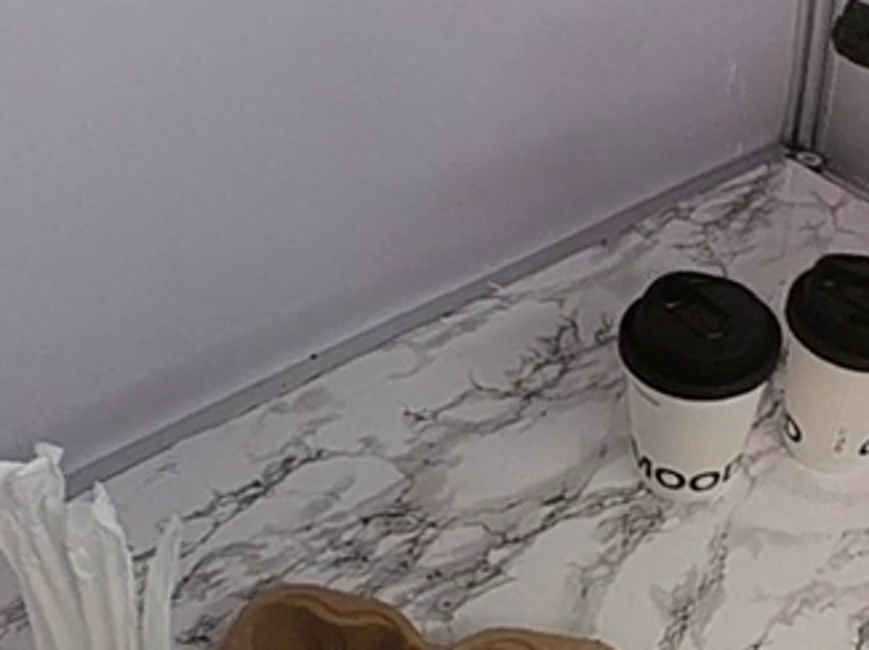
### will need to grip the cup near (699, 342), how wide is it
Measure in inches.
It measures about 3.1 inches.

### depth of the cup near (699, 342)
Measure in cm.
Maybe 46.1 centimeters.

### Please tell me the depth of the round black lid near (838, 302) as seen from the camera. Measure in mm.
That's 482 millimeters.

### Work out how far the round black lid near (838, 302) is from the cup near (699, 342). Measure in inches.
I'd say 3.6 inches.

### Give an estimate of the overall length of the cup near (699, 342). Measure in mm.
Best guess, 130 millimeters.

